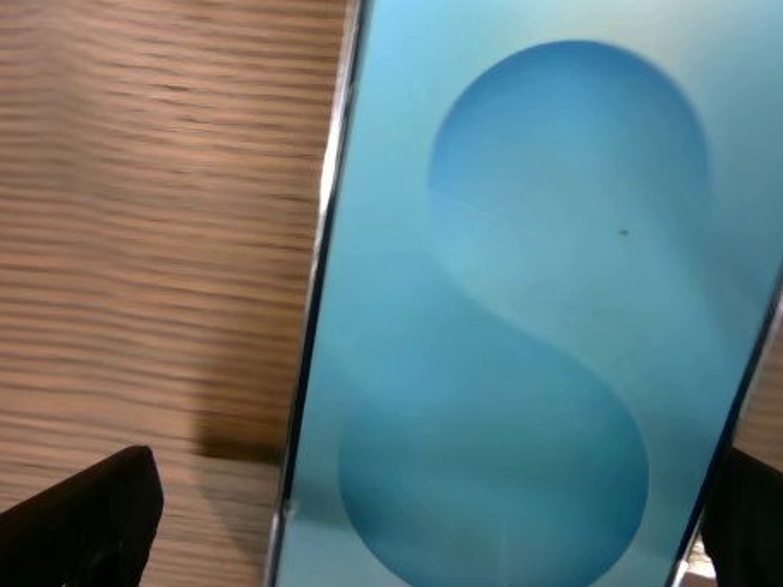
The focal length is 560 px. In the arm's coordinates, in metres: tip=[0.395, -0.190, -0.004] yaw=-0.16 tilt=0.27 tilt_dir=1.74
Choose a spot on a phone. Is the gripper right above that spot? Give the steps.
Phone: at (594, 114)
Going straight down, the gripper lands at: (427, 476)
Offset right in the image ≈ 0.024 m
Offset up in the image ≈ 0.060 m
Image right, in the arm's axes = (cos(yaw), sin(yaw)) = (cos(-0.16), sin(-0.16)) = (0.987, -0.159)
Image up, in the arm's axes = (-sin(yaw), cos(yaw)) = (0.159, 0.987)
Move = offset right × image right + offset up × image up = 0.024 × (0.987, -0.159) + 0.060 × (0.159, 0.987) = (0.033, 0.055) m
Goal = tip + move = (0.395, -0.190) + (0.033, 0.055) = (0.428, -0.135) m
Length of the move = √(0.033² + 0.055²) = 0.064 m
Lined up (within 0.02 m)? 0.064 ≥ 0.02, so no
